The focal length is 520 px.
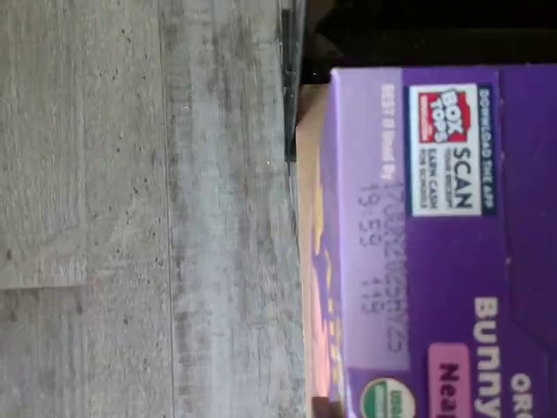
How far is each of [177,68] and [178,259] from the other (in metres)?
0.136

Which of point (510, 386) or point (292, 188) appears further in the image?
point (292, 188)

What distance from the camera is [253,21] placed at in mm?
382

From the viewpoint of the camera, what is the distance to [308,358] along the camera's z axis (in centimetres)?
28.7

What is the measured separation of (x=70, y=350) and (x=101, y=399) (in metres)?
0.039

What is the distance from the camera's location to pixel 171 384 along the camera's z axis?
36.1 centimetres

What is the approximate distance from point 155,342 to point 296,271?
109mm

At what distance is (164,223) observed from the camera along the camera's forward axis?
0.370 meters

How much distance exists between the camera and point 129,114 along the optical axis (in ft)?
1.228

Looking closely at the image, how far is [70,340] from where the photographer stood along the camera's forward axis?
0.361 m

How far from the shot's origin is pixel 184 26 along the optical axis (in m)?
0.380

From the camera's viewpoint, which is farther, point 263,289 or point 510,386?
point 263,289

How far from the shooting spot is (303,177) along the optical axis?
0.988 ft

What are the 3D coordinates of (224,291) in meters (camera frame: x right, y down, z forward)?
(-0.043, 0.051, 0.367)

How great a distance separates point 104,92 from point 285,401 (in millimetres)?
251

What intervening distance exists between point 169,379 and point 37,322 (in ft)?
0.321

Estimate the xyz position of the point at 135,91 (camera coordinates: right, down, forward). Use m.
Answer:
(-0.107, -0.090, 0.376)

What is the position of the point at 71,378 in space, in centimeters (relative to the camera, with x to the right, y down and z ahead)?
(-14.6, 10.9, 35.9)

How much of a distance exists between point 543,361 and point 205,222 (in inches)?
11.53

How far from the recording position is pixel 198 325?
365mm
